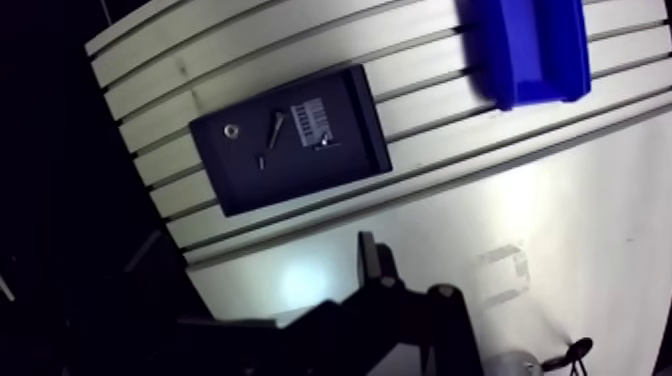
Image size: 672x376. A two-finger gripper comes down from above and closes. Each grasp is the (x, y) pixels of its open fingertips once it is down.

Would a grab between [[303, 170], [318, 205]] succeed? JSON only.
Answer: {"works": true}

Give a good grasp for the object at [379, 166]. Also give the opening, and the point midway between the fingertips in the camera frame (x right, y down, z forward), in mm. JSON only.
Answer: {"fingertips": [[303, 178], [310, 199]], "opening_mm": 27, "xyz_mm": [-30, -11, 461]}

